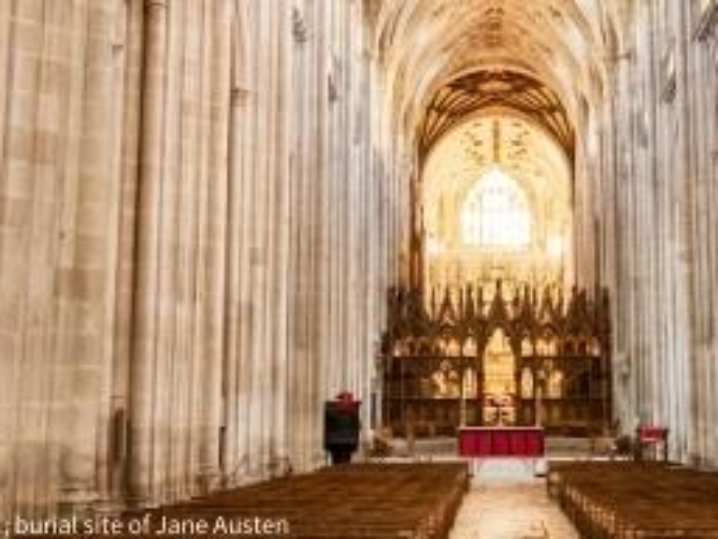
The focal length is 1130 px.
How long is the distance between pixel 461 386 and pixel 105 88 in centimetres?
3148

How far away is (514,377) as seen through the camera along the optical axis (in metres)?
43.8

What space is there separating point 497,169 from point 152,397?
54.8 metres

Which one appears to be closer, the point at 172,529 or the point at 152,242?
the point at 172,529

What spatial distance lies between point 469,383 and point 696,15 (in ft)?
67.3

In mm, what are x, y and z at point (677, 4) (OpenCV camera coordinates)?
(8296, -6970, 28686)

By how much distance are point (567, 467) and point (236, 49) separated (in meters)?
12.1

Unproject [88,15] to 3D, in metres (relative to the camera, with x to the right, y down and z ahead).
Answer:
(-3.01, -2.87, 13.39)

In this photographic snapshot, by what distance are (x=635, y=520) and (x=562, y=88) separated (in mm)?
45978

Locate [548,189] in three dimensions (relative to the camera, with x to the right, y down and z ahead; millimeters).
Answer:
(11570, -4916, 68434)

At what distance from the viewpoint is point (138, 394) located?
16.4 m

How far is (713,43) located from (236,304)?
13.0 m

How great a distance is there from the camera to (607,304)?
148 ft

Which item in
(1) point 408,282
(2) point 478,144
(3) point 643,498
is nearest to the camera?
(3) point 643,498

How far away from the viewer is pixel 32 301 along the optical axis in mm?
11711

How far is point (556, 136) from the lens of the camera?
64.0m

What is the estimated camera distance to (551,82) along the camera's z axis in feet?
184

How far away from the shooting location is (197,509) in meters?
14.2

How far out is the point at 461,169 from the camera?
69458 millimetres

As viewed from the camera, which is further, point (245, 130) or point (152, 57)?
point (245, 130)

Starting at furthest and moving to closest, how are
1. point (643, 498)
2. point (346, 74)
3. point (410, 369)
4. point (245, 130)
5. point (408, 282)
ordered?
point (408, 282) > point (410, 369) > point (346, 74) > point (245, 130) > point (643, 498)

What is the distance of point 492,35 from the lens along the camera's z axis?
178 ft

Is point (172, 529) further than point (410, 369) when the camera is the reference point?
No
